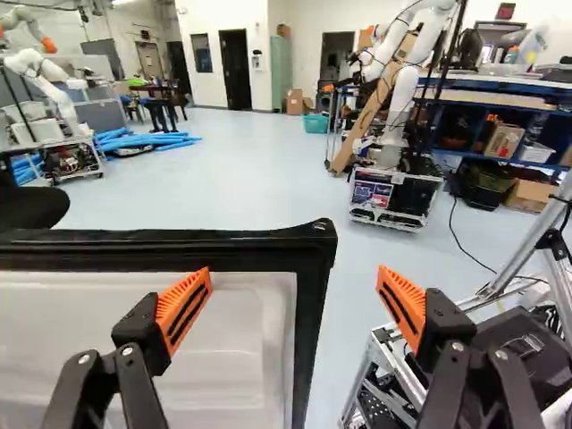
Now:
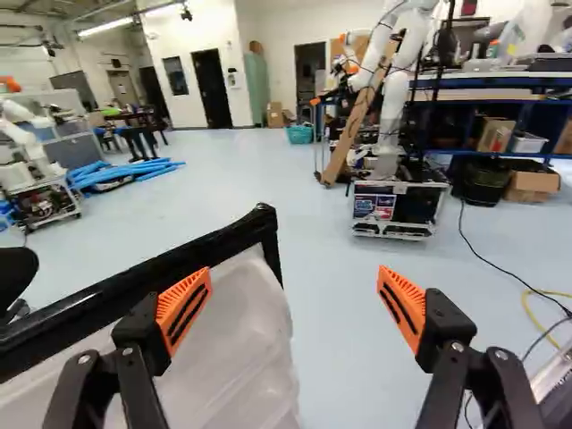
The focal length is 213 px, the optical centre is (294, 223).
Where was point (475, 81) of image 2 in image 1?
[488, 85]
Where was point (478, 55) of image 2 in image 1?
[500, 60]
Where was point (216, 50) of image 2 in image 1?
[244, 30]
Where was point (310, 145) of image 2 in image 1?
[325, 134]
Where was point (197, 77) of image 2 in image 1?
[222, 56]
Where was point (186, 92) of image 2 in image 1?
[210, 70]
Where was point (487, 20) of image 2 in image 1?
[522, 26]
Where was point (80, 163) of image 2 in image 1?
[106, 127]
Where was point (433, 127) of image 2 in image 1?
[444, 127]
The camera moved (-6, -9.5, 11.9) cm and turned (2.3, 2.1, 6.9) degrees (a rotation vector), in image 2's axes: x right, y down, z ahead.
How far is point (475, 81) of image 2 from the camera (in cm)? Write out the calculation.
In image 1: (488, 85)
Lens distortion: too large to triangulate
Depth ≈ 157.7 cm
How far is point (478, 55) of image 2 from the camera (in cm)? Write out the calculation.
In image 1: (500, 60)
Lens distortion: too large to triangulate
Depth ≈ 202.6 cm
